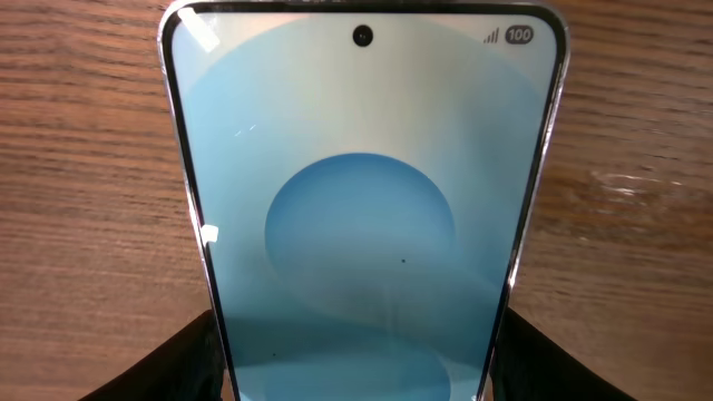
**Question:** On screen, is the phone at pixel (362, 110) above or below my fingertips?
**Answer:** above

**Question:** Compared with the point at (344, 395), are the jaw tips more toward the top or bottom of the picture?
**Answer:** top

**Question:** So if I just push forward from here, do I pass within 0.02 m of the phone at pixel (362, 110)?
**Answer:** no

